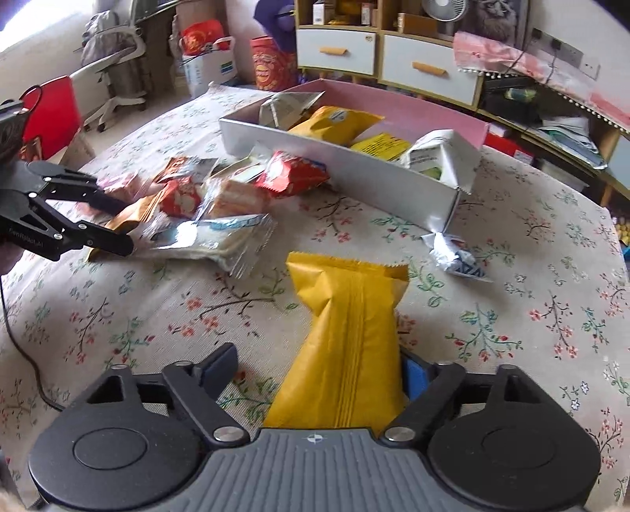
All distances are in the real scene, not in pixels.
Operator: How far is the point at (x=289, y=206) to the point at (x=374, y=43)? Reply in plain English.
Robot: Just about 39.6 inches.
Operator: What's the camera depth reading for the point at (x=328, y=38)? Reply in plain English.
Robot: Depth: 34.1 inches.
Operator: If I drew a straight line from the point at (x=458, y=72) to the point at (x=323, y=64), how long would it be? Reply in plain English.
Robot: I get 21.5 inches.
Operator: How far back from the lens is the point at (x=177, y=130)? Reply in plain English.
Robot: 14.9 inches.
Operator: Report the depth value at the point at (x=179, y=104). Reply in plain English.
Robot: Close to 55.5 inches.
